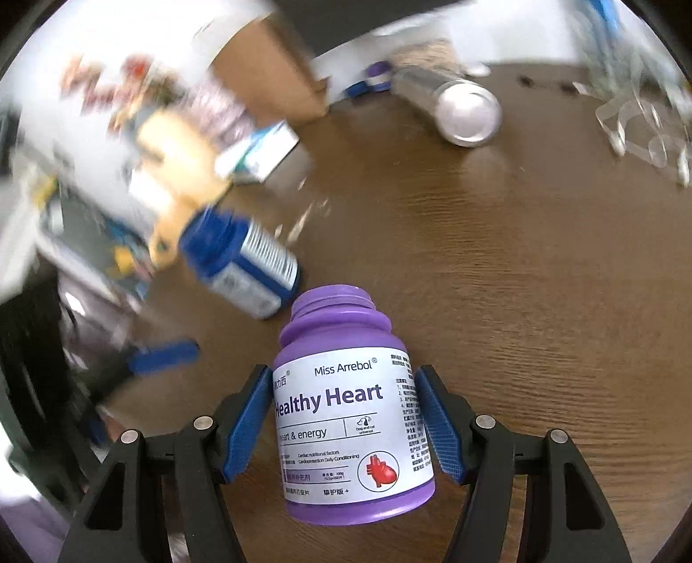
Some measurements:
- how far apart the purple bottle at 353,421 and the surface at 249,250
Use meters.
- about 0.149 meters
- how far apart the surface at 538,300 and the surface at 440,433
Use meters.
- about 0.100 meters
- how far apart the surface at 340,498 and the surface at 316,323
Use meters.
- about 0.070 meters
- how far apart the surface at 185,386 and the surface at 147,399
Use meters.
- about 0.132 meters
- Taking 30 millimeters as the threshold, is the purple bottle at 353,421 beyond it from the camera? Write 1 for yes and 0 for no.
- 1
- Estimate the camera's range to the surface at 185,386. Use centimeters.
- about 25.2 centimeters
